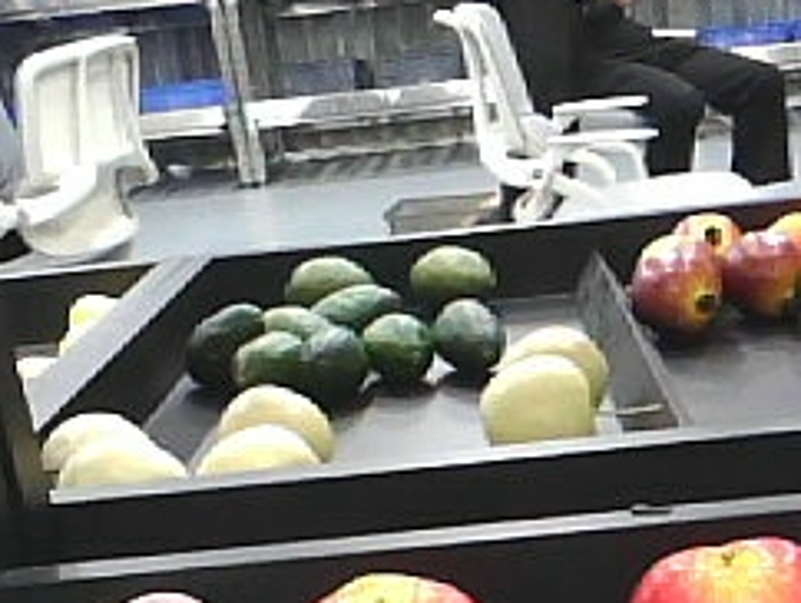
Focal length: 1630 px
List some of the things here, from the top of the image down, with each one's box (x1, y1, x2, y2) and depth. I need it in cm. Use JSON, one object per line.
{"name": "red apple", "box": [672, 212, 741, 255], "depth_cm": 147.0}
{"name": "red apple", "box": [626, 235, 722, 338], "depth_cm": 134.9}
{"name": "green avocado", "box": [285, 255, 374, 305], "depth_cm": 151.1}

